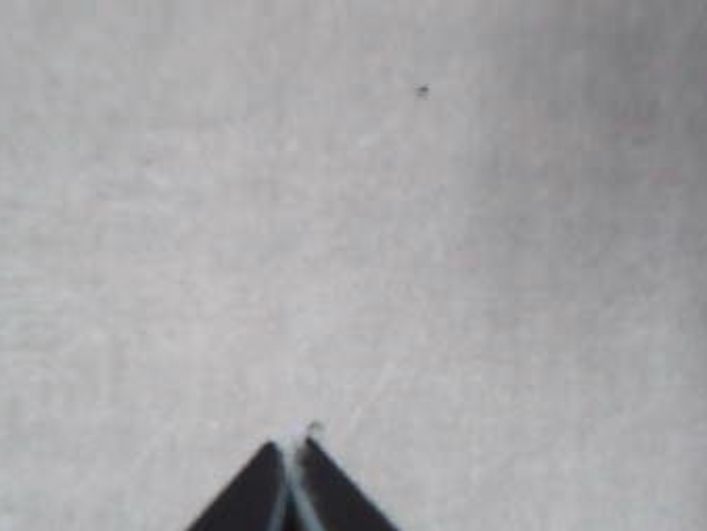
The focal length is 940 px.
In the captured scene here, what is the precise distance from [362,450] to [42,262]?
0.15m

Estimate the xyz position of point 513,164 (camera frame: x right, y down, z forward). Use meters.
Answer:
(0.066, -0.042, 0.398)

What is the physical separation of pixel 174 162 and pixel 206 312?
6.3 centimetres

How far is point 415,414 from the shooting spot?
0.38 metres

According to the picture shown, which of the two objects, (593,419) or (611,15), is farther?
(611,15)

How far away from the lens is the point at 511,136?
1.311 feet

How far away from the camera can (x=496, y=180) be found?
396 millimetres

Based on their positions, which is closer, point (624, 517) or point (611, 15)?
point (624, 517)

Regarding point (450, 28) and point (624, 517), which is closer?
point (624, 517)

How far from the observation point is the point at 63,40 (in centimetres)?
38.4

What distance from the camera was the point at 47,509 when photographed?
35.4 cm

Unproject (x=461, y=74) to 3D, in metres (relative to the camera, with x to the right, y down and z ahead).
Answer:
(0.045, -0.081, 0.402)

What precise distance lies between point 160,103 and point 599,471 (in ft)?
0.76

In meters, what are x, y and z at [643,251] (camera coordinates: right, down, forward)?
(0.119, -0.006, 0.397)

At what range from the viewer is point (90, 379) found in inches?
14.32

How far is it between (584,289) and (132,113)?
0.20 metres

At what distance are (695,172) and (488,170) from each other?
0.286 feet

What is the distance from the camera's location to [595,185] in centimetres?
40.0

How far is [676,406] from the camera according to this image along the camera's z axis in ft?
1.27

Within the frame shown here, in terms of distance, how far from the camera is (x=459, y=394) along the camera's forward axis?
0.38 meters

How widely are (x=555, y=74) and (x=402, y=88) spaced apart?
65 millimetres
